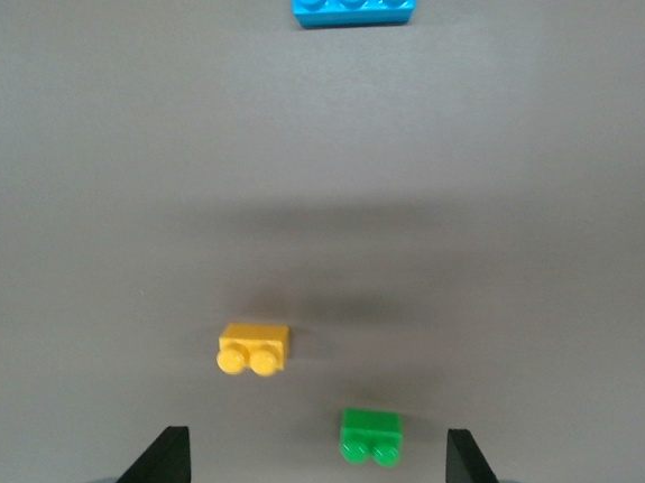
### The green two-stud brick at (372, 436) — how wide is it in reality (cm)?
6.5 centimeters

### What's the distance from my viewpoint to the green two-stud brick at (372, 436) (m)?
0.453 meters

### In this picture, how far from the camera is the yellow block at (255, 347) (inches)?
16.8 inches

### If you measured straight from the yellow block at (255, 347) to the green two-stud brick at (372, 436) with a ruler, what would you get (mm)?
155 millimeters

